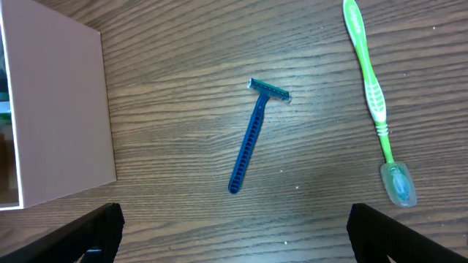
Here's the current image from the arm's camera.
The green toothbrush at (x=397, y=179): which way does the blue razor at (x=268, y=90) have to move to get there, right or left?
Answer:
right
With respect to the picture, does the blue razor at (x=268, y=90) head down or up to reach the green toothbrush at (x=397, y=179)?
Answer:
down
